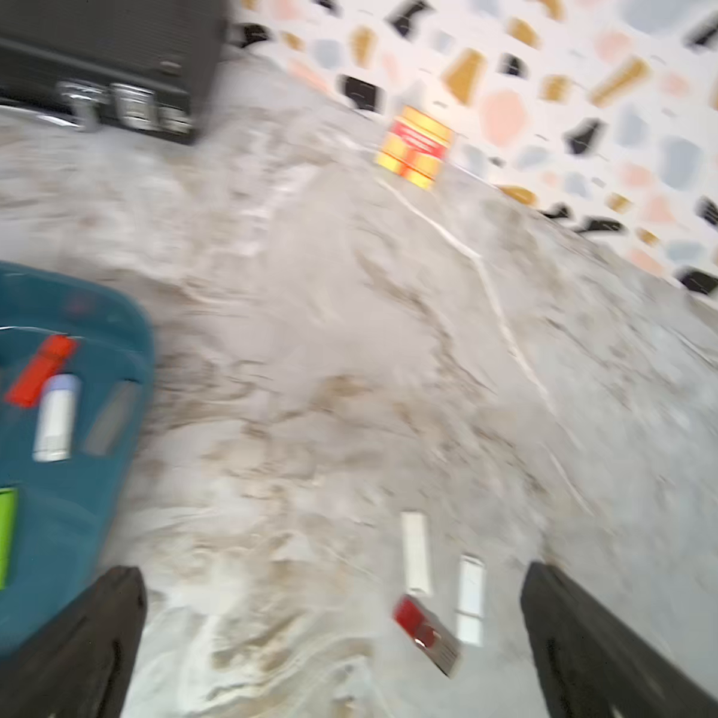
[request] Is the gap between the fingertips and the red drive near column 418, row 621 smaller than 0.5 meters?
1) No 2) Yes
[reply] 2
